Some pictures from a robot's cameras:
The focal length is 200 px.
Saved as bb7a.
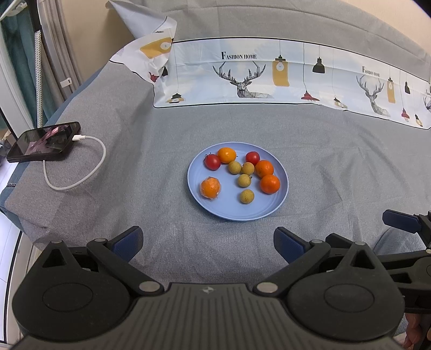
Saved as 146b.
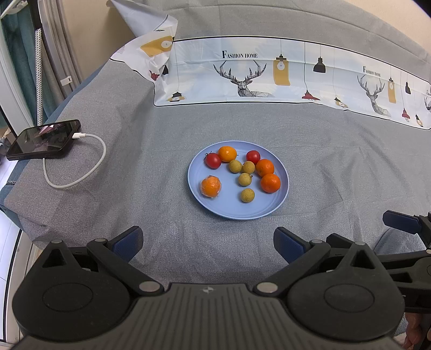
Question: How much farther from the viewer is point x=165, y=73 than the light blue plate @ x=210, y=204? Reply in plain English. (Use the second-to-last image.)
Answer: That's about 26.6 centimeters.

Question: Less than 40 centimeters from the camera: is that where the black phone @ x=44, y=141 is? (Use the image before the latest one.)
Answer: Yes.

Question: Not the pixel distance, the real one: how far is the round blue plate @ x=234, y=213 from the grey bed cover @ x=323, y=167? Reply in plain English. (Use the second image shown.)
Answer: Just about 24.1 centimeters.

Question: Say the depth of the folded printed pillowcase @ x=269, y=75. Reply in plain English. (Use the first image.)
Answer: I'd estimate 62.9 centimeters.

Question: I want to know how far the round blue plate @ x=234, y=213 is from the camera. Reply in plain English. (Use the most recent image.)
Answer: The round blue plate @ x=234, y=213 sits about 34.1 centimeters away.

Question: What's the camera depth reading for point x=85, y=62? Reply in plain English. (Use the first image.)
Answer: It's roughly 71.7 centimeters from the lens.

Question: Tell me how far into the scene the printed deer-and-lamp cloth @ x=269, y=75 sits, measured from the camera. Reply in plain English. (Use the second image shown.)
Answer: Its depth is about 62.8 centimeters.

